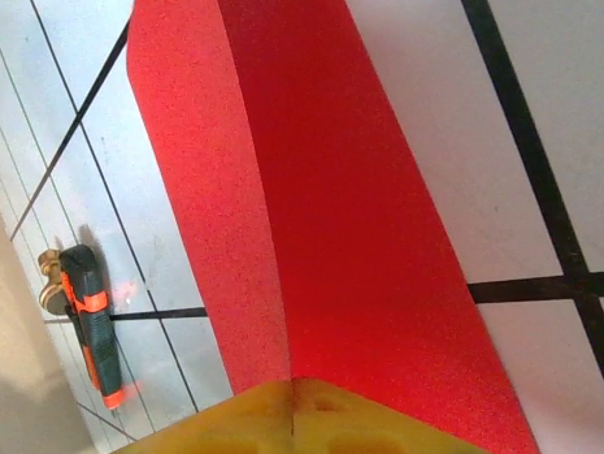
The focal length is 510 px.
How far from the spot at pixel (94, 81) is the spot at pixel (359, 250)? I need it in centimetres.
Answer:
15.0
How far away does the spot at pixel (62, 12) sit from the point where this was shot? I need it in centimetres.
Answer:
20.6
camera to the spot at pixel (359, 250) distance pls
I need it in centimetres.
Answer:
11.1
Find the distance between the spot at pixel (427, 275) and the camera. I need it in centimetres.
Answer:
10.1
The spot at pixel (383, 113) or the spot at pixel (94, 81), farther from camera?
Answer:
spot at pixel (94, 81)
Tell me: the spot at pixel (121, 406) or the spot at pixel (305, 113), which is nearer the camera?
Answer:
spot at pixel (305, 113)
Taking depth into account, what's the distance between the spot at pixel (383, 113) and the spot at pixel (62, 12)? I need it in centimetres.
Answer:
17.2
